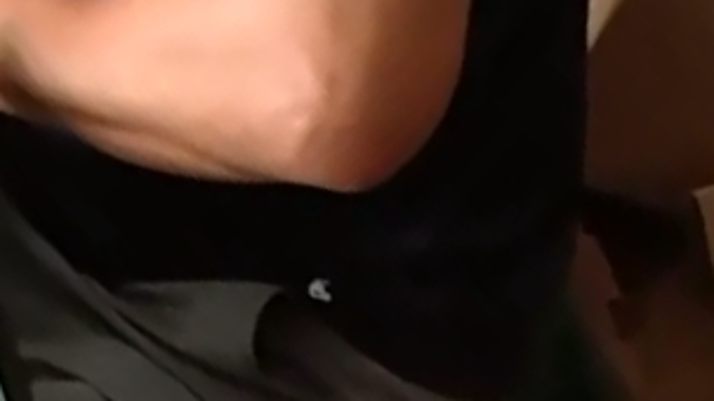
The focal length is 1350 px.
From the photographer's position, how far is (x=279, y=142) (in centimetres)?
50.7

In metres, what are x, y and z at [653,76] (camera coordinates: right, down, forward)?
(0.269, -0.112, 1.214)

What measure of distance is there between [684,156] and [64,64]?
0.779 metres

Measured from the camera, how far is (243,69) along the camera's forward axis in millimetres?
496

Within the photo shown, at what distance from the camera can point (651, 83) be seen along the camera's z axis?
1217 millimetres

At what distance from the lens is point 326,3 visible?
1.624 ft

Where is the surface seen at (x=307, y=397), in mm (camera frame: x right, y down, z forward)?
(-25, 99, 676)

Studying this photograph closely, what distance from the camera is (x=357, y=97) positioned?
0.506m

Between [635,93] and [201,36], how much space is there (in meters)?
0.763

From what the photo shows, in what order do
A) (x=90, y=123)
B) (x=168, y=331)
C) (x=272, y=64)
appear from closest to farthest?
(x=272, y=64) → (x=90, y=123) → (x=168, y=331)

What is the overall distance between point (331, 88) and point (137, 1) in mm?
108

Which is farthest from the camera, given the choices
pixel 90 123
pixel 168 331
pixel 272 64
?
pixel 168 331

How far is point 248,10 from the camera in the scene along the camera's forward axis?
510mm

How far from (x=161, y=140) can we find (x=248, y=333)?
5.53 inches

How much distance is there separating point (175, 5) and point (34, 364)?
11.45 inches

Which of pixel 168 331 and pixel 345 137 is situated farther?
pixel 168 331

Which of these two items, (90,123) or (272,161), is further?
(90,123)

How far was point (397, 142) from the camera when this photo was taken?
53.1cm

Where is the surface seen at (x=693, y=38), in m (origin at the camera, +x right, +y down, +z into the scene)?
(0.309, -0.148, 1.228)

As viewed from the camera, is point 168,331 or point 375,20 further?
point 168,331

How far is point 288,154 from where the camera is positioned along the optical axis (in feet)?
1.677

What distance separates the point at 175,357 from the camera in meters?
0.658

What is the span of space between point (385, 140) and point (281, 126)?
0.147ft
